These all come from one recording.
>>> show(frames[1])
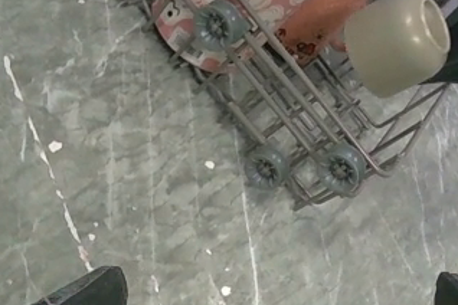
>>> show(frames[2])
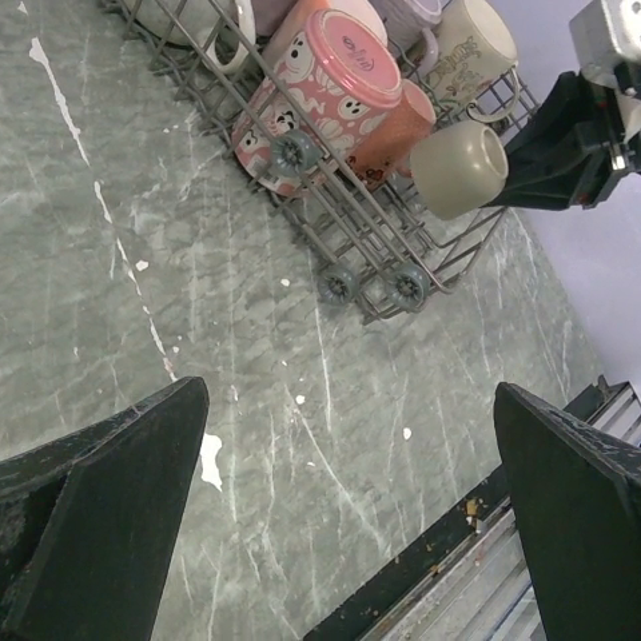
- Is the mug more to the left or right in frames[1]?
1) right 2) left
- 1
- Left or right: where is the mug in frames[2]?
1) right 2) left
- 1
